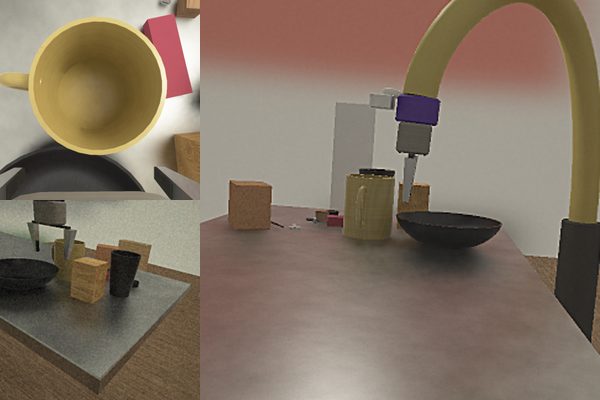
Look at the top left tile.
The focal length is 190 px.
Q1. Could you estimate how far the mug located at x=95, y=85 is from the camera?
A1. around 21.6 cm

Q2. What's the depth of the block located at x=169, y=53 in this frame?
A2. around 21.0 cm

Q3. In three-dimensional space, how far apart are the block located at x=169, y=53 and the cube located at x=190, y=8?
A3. around 5.4 cm

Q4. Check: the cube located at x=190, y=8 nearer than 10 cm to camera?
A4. no

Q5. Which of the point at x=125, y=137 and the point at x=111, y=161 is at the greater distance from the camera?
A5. the point at x=111, y=161

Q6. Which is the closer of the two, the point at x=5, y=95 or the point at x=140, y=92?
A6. the point at x=140, y=92

